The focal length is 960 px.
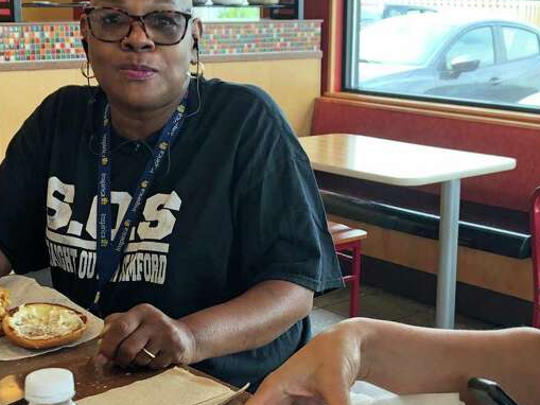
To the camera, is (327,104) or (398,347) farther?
(327,104)

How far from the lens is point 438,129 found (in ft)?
17.2

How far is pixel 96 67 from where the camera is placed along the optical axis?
1.98m

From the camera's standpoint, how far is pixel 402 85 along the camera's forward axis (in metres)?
5.77

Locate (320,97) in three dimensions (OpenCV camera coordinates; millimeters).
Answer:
(323, -661, 6095)

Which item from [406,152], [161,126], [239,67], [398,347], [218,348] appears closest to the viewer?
[398,347]

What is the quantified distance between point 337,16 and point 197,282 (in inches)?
173

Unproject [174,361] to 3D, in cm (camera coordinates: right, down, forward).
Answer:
(-15, 25, 150)

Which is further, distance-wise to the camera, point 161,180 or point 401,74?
point 401,74

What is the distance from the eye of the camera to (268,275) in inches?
72.7

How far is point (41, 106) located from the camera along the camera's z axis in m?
2.18

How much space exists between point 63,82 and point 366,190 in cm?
177

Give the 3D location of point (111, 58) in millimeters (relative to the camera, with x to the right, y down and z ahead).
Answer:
(-311, -283, 1934)

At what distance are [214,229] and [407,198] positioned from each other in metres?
3.53

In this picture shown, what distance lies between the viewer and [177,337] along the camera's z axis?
1506mm

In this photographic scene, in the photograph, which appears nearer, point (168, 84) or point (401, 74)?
point (168, 84)

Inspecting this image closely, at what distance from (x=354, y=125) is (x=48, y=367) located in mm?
4414

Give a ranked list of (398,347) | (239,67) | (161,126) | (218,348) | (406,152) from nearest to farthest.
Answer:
(398,347), (218,348), (161,126), (406,152), (239,67)

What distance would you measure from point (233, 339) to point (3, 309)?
0.41 m

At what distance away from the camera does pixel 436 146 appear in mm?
5222

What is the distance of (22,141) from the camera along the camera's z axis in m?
2.12

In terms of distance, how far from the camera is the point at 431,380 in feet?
4.30

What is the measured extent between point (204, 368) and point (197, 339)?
166 millimetres
